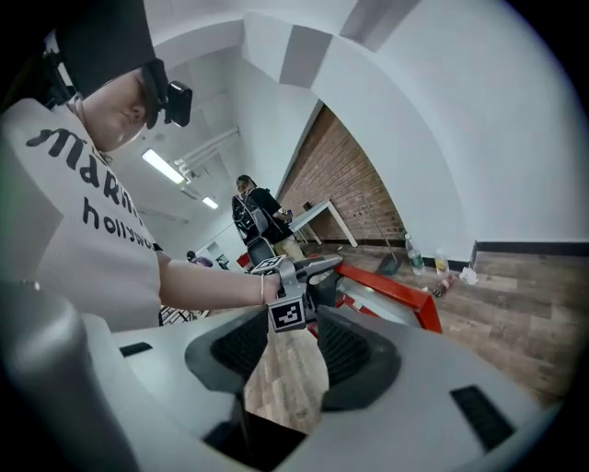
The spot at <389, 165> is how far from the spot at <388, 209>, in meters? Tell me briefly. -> It's about 0.52 m.
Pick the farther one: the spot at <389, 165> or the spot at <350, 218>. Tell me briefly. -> The spot at <350, 218> is deeper.
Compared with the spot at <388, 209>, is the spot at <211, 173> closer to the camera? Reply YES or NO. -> NO
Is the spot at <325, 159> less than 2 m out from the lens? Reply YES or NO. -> YES
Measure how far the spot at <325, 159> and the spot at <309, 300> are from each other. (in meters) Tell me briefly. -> I'd say 1.46 m.
